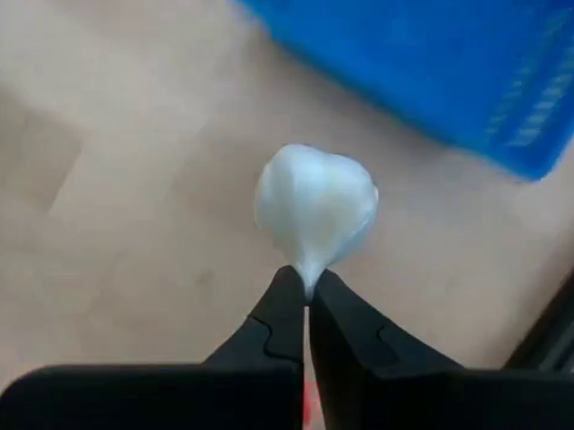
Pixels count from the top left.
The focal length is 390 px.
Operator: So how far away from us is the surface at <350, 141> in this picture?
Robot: About 21.7 centimeters
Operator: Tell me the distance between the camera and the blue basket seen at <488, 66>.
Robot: About 21.5 centimeters
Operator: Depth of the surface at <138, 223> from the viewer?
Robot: About 21.1 centimeters
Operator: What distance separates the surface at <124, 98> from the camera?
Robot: About 20.1 centimeters
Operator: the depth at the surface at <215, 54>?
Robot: About 20.3 centimeters
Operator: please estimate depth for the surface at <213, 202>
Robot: About 21.4 centimeters
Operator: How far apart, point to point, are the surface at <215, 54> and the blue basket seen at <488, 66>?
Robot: About 14.8 centimeters
